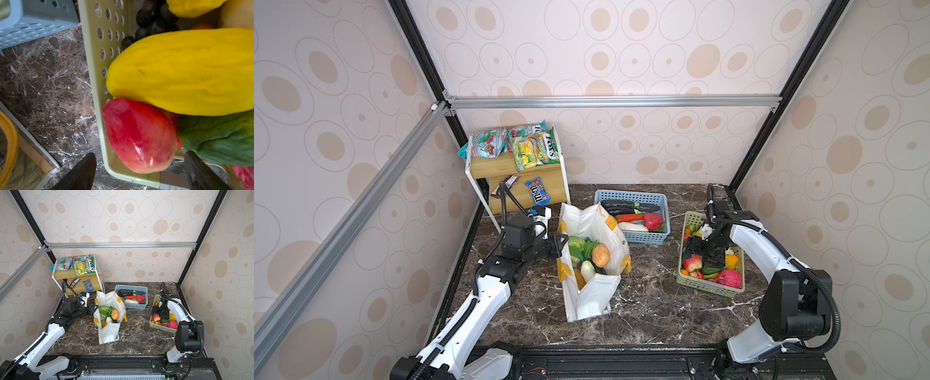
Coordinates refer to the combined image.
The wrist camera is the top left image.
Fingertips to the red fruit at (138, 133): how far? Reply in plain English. Distance from the fingertips to the red fruit at (138, 133): 2.8 centimeters.
